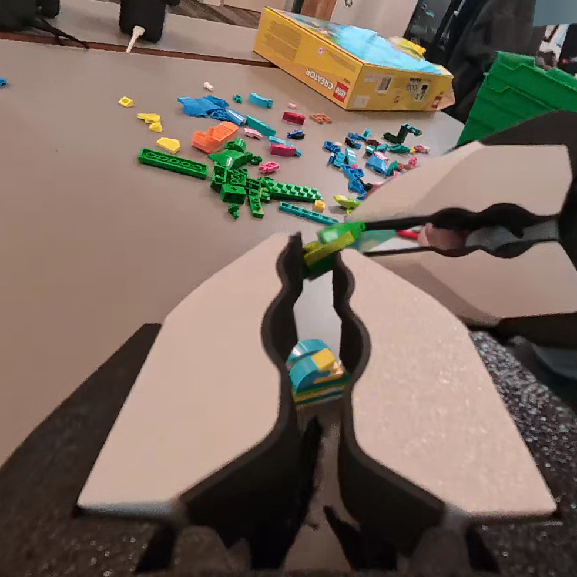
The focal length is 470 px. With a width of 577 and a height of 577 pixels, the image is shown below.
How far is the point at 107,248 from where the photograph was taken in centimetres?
25.8

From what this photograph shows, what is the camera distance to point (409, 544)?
0.232ft

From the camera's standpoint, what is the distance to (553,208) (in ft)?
0.545

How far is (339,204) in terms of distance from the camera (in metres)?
0.390

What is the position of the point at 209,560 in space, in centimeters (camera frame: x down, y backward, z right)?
(3.3, -5.8, -0.9)

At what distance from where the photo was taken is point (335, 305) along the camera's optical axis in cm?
12.4

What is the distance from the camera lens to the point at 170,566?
63 mm

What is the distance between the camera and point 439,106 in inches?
30.65

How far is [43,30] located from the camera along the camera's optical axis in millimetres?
472

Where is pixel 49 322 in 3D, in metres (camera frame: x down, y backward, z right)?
(0.015, -0.210, -0.101)

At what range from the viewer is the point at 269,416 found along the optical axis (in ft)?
0.250
